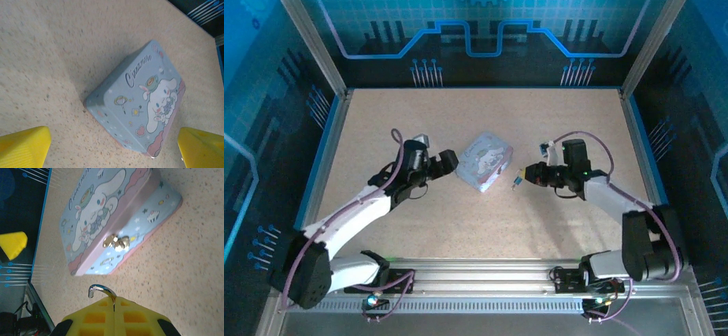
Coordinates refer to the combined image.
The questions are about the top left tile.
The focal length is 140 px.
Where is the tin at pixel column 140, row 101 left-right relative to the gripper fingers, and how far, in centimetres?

3.9 to the right

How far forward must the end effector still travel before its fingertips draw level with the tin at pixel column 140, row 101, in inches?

4.1

